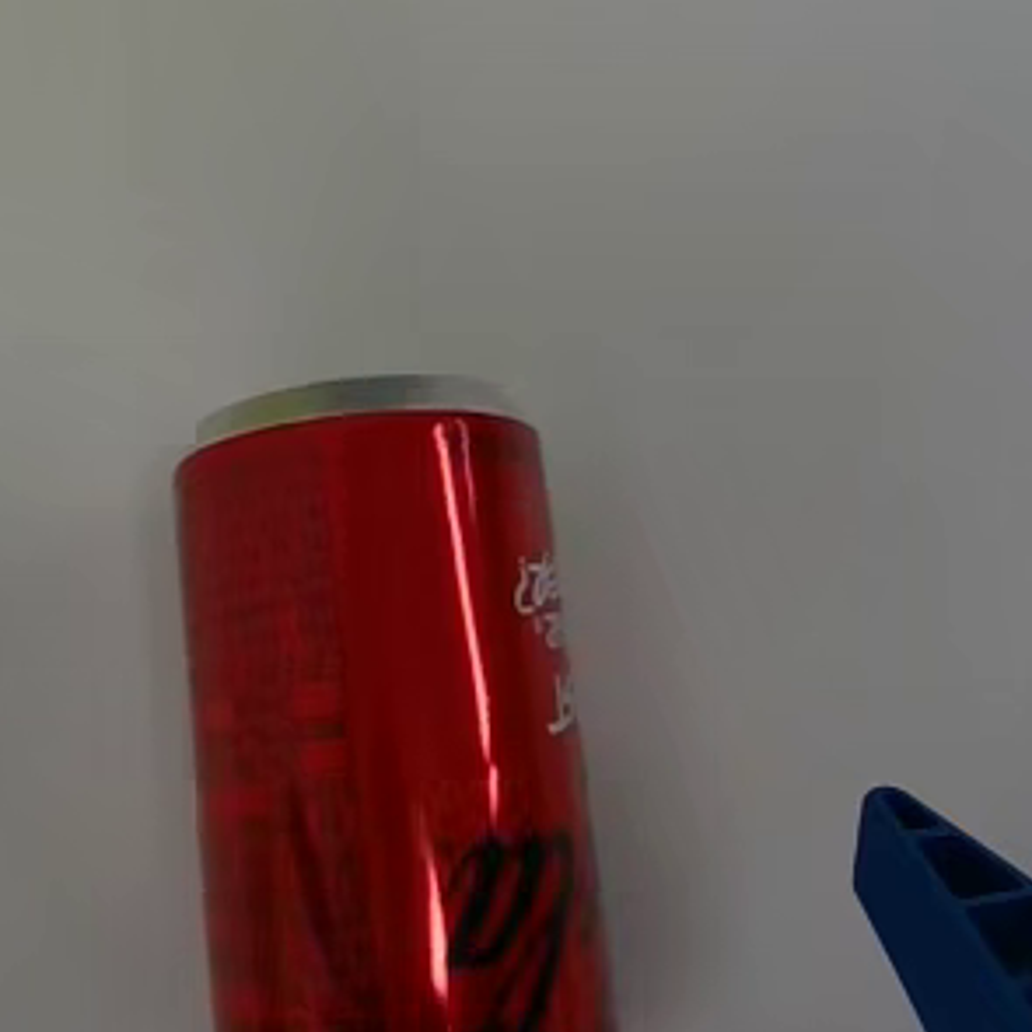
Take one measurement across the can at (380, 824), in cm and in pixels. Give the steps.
True span ≈ 5.0 cm
Edges: (201, 839), (588, 808)
Span in the image = sqrt((588 - 201)^2 + (839 - 808)^2) = 388 px
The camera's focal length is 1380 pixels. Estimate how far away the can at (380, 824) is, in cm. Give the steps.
Depth = focal length * true span / span in the image = 1380 * 5.0 / 388 = 17.8 cm
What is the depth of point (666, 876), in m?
0.206
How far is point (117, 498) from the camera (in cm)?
22.4
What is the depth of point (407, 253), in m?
0.232
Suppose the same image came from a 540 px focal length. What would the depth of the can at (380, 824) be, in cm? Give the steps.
Depth = focal length * true span / span in the image = 540 * 5.0 / 388 = 7.0 cm
